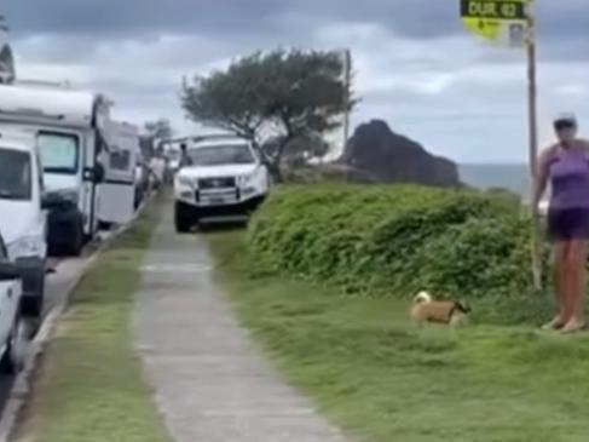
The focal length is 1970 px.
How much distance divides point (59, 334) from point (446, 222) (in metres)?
4.25

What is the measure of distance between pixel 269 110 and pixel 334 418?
5303cm

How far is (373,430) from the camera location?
412 inches

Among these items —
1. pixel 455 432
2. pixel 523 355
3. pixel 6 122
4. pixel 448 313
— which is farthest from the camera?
pixel 6 122

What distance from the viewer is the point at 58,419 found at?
37.7 ft

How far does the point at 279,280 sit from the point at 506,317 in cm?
708

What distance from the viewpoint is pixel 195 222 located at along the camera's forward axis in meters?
38.5

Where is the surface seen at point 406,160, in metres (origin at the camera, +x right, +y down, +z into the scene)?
(2.81, -1.51, 49.16)

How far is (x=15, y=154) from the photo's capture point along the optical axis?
22286 mm

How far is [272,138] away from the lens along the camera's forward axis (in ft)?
210

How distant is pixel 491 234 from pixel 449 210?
1534 mm

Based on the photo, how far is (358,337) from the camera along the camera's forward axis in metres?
14.5

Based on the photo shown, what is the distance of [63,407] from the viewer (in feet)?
39.4

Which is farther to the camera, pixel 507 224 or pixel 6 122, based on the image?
pixel 6 122

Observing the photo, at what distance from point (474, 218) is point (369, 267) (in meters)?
1.50

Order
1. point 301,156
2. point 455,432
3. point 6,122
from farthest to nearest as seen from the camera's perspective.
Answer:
point 301,156
point 6,122
point 455,432

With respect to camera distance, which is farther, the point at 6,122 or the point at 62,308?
the point at 6,122

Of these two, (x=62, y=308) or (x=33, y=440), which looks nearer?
(x=33, y=440)

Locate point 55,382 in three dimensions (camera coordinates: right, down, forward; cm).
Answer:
(-163, 109, 1335)

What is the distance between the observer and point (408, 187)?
24282mm

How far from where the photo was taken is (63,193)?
29.7 metres

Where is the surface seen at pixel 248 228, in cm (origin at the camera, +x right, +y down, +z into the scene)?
(-71, 11, 3051)

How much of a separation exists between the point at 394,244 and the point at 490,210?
0.98 metres
